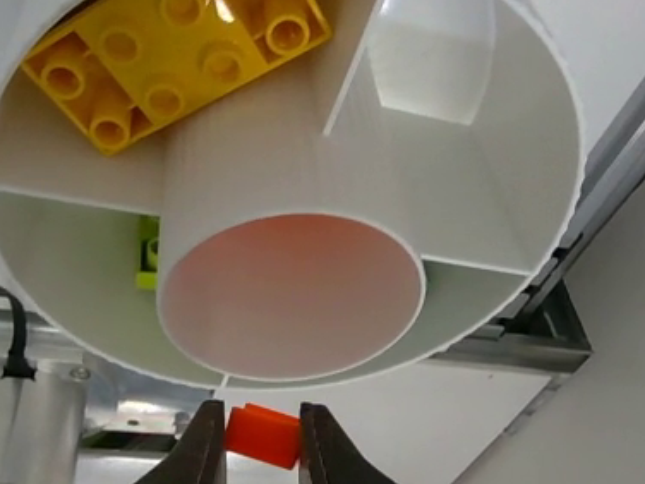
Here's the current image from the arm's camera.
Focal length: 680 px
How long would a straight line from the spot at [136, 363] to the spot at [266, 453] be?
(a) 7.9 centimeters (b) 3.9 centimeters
(a)
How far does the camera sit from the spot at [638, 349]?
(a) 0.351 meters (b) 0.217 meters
(a)
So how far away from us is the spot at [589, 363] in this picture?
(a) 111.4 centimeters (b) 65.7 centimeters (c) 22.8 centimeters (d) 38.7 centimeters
(d)
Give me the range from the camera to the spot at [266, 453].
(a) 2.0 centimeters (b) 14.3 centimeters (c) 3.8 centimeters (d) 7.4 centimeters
(b)
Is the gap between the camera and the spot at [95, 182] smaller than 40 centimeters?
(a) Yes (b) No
(a)
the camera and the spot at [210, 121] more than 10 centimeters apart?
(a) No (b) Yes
(b)
